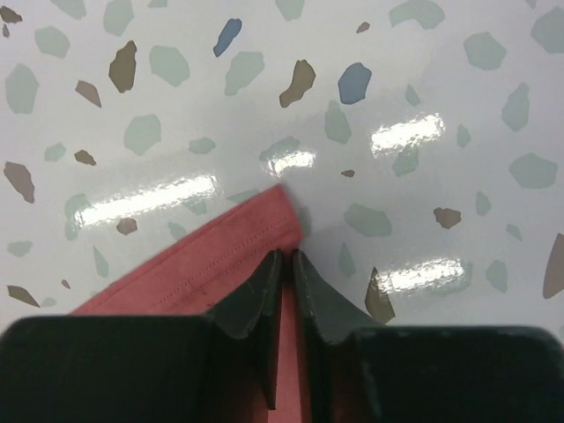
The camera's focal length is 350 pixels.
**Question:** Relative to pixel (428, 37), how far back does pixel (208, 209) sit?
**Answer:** 2.3 cm

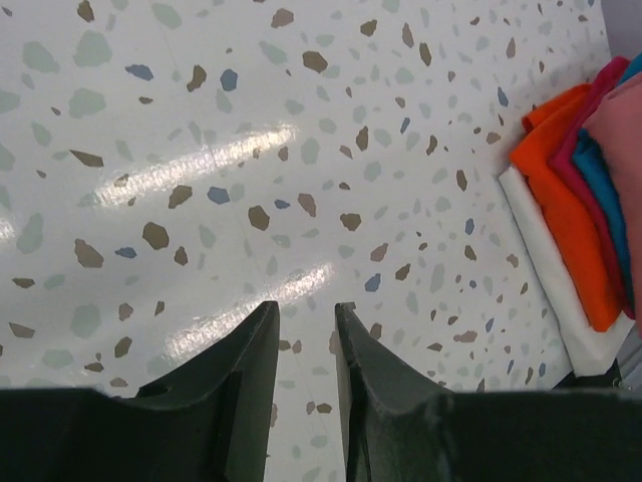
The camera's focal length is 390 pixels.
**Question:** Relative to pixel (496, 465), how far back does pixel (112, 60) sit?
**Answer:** 21.1 cm

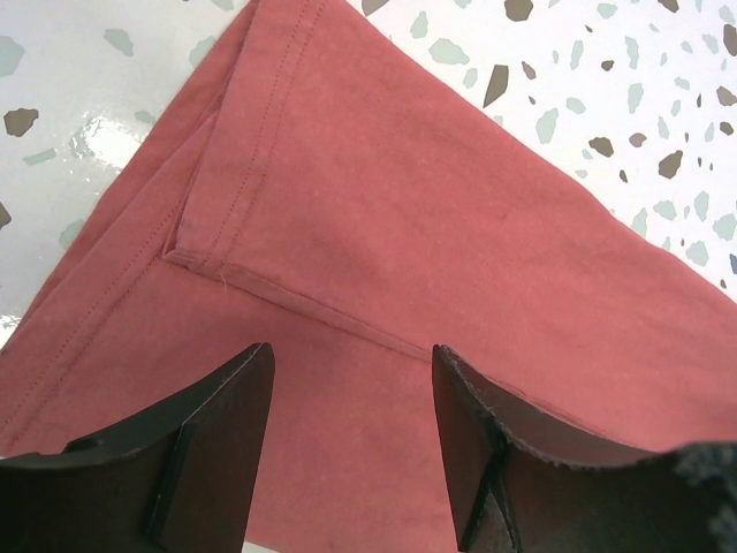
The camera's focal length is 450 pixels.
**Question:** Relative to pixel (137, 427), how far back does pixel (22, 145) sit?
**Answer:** 8.3 cm

